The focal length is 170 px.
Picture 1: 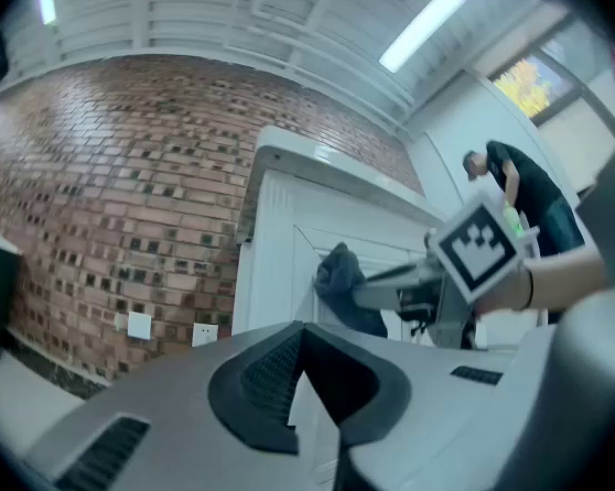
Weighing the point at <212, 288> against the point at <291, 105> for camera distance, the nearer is the point at <212, 288>.
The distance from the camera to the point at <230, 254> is 66 cm.
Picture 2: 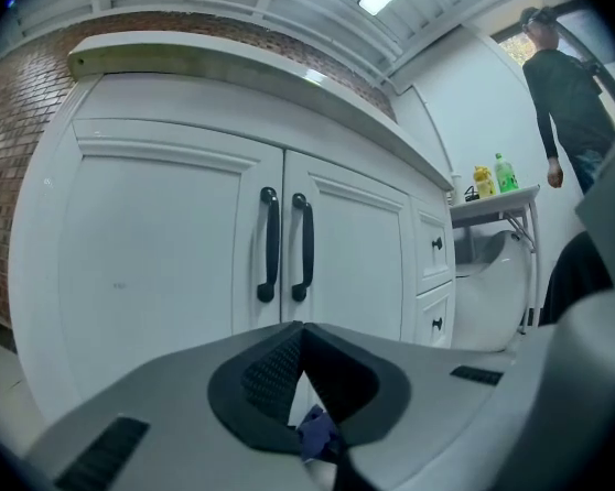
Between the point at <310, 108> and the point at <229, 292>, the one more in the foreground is the point at <229, 292>.
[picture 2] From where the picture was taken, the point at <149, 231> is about 12 cm away.
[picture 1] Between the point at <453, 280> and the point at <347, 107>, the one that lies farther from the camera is the point at <347, 107>.
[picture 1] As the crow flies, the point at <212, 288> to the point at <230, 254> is 16 cm.
